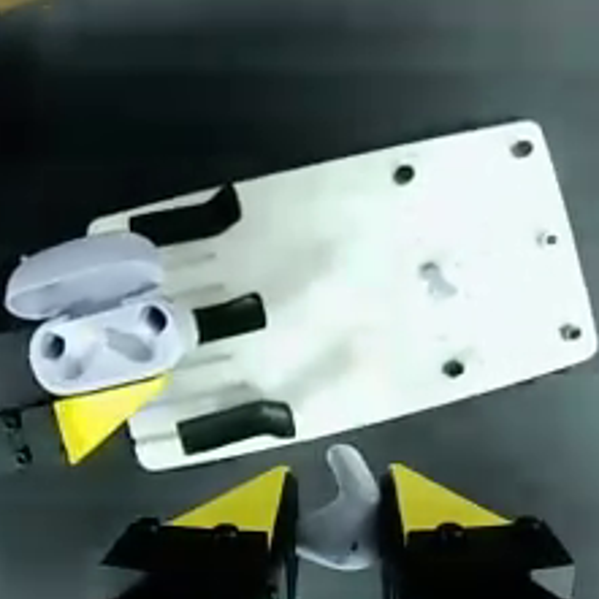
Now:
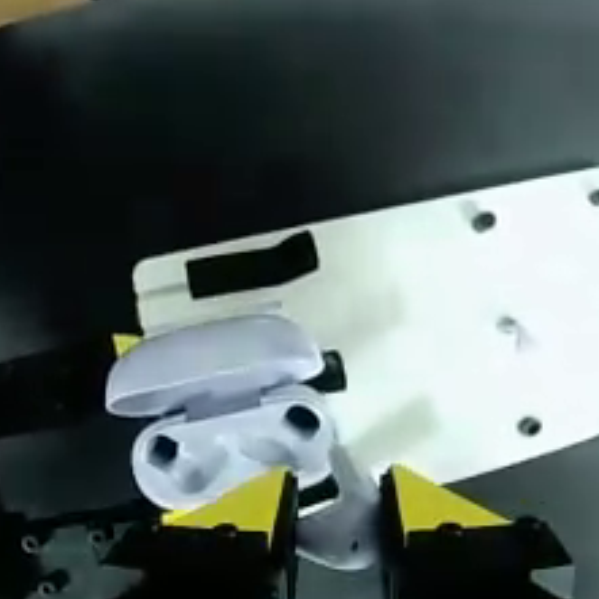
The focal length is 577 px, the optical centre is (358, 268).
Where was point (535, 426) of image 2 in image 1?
[458, 369]
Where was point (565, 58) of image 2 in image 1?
[492, 20]
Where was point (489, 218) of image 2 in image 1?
[407, 170]
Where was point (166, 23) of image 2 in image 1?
[118, 7]
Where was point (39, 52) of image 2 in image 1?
[13, 36]
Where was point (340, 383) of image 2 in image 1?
[259, 322]
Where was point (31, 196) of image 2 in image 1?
[1, 169]
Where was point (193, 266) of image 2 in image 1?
[135, 222]
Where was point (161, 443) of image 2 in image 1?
[53, 340]
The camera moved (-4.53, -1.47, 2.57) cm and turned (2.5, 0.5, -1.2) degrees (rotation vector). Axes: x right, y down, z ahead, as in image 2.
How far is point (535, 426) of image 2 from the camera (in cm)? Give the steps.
In image 1: (458, 369)
Lens distortion: too large to triangulate
Depth: about 31.2 cm
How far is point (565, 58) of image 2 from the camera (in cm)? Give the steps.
In image 1: (492, 20)
Lens distortion: too large to triangulate
Depth: about 35.5 cm
